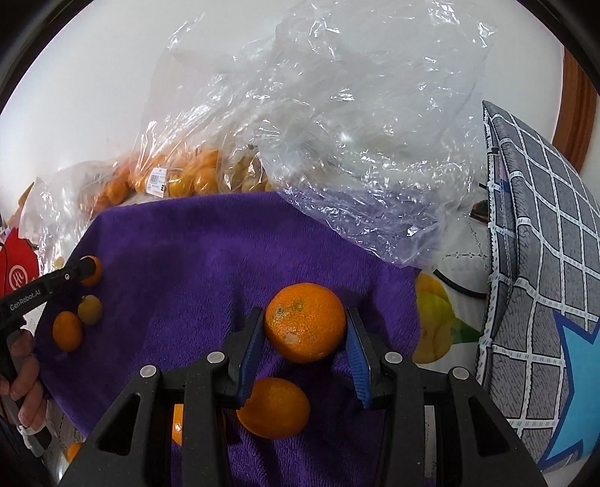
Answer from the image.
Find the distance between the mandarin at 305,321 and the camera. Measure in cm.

10.0

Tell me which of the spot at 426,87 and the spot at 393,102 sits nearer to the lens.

spot at 426,87

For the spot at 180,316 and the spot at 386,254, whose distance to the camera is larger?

spot at 180,316

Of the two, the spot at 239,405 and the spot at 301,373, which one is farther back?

spot at 301,373

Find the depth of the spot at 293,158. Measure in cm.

16.8

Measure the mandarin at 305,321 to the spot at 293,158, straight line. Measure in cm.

12.5

